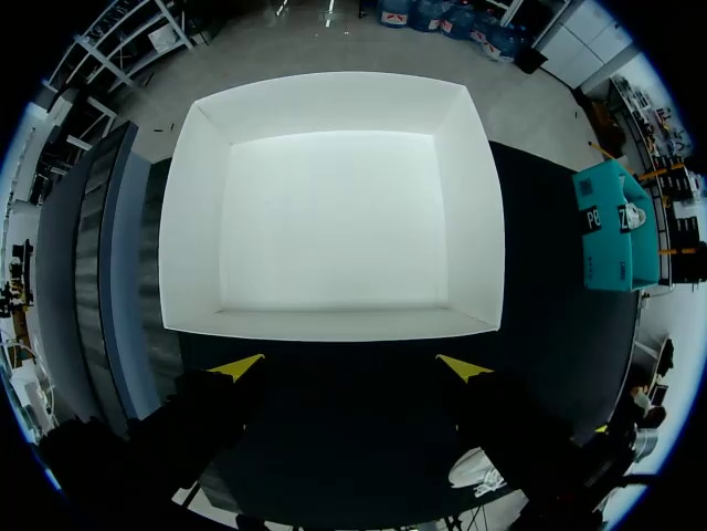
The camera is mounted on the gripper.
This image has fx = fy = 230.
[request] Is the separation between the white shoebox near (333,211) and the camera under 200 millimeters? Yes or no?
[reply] No.
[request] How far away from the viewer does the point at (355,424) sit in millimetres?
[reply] 346 millimeters.
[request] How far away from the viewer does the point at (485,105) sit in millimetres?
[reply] 350 millimeters.
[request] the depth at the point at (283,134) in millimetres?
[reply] 339 millimeters.
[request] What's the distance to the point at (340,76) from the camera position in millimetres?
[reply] 218 millimeters.
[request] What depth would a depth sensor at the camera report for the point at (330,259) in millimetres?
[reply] 345 millimeters.
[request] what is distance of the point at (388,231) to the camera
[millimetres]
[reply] 345 millimeters.
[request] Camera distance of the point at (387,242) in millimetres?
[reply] 345 millimeters.
